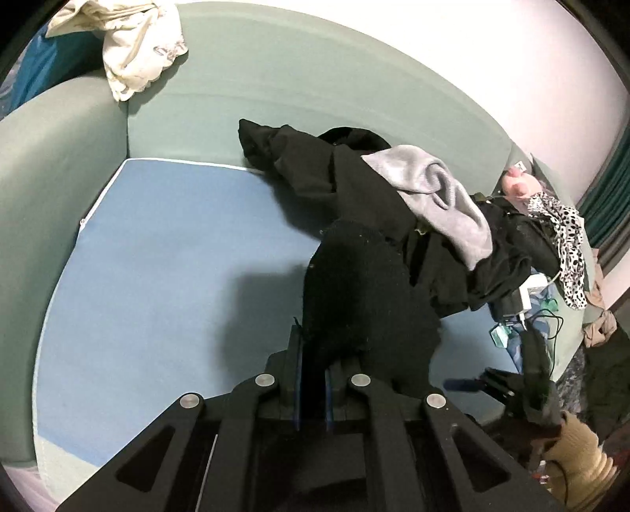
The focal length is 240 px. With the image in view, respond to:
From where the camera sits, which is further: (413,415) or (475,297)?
(475,297)

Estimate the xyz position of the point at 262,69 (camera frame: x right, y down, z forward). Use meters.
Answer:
(-0.089, -0.351, 0.315)

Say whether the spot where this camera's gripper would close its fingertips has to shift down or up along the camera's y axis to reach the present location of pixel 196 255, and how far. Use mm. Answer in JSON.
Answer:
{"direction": "up", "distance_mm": 55}

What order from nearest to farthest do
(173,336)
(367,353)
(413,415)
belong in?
(413,415) → (367,353) → (173,336)

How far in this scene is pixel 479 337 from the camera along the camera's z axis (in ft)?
1.484

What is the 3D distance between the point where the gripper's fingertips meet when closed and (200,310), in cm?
24.8

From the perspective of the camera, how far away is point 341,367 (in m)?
0.088

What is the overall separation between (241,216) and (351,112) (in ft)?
1.002

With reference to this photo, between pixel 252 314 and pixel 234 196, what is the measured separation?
9.92 inches

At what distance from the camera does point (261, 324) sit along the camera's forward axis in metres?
0.335

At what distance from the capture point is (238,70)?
305 millimetres

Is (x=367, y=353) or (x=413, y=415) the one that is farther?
(x=367, y=353)

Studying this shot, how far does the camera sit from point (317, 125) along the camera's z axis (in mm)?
423

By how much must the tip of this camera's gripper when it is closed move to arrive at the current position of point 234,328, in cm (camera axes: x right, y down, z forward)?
(-11.0, 4.9, 18.9)

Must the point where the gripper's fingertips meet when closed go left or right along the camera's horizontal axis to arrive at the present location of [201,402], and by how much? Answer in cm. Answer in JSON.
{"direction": "left", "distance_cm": 3.6}

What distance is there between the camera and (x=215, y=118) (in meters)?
0.366

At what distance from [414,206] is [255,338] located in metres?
0.332

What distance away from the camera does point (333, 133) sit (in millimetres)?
436

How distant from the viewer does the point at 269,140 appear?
1.222 ft

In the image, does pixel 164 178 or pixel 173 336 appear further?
pixel 164 178

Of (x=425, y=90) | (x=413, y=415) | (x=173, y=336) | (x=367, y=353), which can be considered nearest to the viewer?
(x=413, y=415)

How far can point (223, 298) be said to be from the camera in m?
0.340

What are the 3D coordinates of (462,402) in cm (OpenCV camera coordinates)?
(27.9, 25.2, 34.0)

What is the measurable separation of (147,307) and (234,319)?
13.3 cm

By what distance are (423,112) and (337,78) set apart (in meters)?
0.220

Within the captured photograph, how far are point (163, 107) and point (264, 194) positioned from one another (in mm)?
286

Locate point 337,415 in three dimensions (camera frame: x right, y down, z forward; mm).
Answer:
(7, 45, 65)
